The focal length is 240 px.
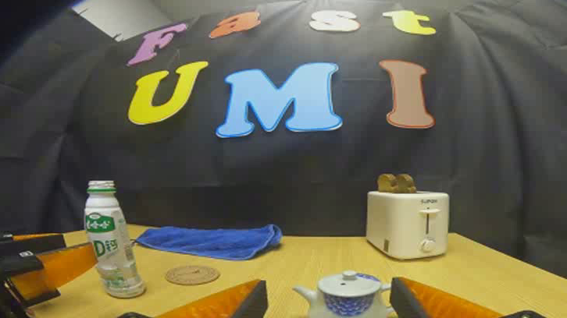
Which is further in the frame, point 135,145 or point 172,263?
point 135,145

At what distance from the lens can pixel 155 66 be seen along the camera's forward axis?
80.6 centimetres

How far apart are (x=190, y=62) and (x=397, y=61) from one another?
0.75 meters

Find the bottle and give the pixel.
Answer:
[112,240]

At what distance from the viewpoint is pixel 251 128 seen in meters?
0.70

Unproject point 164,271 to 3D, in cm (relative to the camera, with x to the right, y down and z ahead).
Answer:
(-25.1, 23.6, 37.5)

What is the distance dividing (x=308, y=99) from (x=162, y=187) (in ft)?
1.92

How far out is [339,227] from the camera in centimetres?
61.9

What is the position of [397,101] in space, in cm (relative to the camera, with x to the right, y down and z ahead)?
(32.7, -21.3, 63.1)

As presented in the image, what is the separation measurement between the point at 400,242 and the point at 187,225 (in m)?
0.65

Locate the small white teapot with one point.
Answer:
[347, 304]

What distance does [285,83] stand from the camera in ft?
2.30

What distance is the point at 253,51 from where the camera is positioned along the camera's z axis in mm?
754

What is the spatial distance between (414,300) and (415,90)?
719mm

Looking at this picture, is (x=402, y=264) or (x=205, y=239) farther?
(x=205, y=239)

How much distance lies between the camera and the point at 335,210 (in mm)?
626

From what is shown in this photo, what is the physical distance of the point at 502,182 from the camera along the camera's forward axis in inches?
19.00

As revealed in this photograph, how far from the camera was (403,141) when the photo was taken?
615mm

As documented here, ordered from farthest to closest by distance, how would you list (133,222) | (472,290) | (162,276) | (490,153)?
(133,222) → (490,153) → (162,276) → (472,290)

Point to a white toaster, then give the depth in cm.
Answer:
(408, 222), 40.3 cm
